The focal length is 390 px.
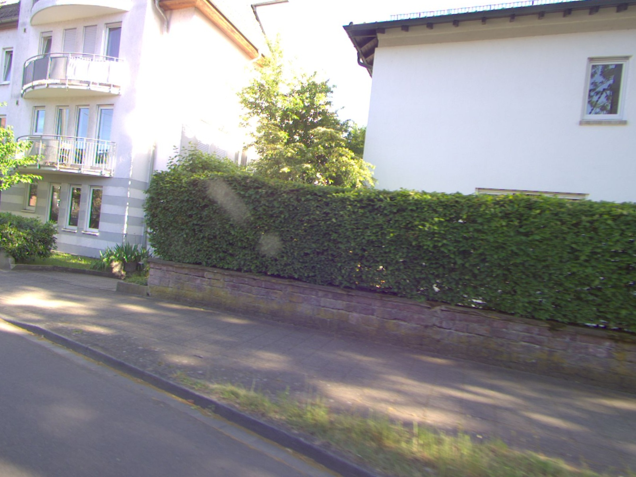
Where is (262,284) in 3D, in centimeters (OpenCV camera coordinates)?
(-91, 73, 647)

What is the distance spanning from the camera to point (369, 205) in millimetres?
5972

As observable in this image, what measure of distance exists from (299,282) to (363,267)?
113 centimetres

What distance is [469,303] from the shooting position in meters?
6.34

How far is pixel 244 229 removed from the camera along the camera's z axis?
6541 mm

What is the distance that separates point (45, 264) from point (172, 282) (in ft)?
16.9

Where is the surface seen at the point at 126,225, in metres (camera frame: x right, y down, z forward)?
(-6.46, -0.43, 13.21)

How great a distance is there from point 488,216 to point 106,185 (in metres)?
12.8

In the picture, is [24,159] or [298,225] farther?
[24,159]

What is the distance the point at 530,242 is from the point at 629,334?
1.60 meters

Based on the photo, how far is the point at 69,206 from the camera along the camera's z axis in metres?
14.4

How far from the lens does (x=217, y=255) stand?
6884 mm

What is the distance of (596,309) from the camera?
4.79m

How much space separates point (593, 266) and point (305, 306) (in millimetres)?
3854

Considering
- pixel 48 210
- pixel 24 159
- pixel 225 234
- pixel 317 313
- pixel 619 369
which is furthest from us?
pixel 48 210

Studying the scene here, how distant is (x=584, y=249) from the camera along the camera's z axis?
4756 millimetres

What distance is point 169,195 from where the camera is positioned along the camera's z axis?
7.10 m

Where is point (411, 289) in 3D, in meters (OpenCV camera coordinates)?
(1.37, 0.73, 5.75)

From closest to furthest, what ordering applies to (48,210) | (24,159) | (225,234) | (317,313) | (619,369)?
1. (619,369)
2. (317,313)
3. (225,234)
4. (24,159)
5. (48,210)

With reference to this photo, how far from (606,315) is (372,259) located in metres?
2.96

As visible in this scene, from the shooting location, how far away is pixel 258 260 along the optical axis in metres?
6.51

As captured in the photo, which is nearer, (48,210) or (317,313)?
(317,313)
